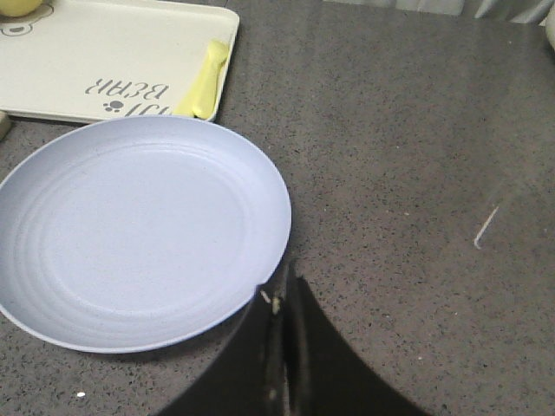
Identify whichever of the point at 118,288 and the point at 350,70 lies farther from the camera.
point at 350,70
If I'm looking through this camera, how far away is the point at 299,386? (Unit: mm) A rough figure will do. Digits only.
70
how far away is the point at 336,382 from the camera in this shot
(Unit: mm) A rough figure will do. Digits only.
69
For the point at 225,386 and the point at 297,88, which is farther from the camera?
point at 297,88
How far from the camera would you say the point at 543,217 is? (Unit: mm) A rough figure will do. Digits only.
392
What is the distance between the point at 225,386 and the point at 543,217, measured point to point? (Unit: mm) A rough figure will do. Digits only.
410
